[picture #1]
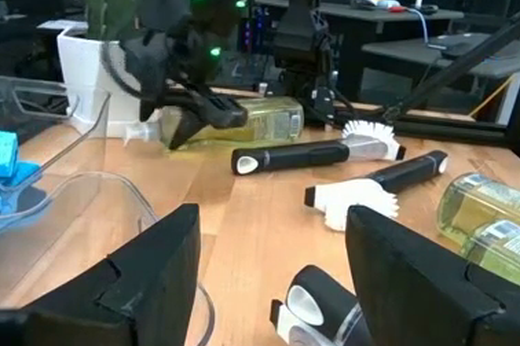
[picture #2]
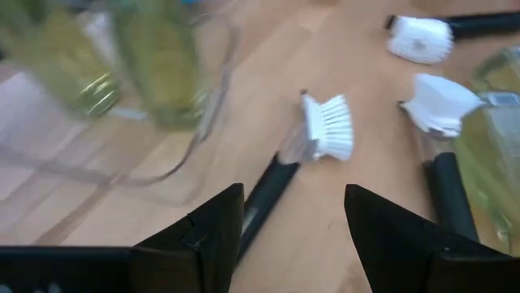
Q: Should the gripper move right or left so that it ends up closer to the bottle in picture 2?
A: Left
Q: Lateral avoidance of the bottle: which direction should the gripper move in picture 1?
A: Left
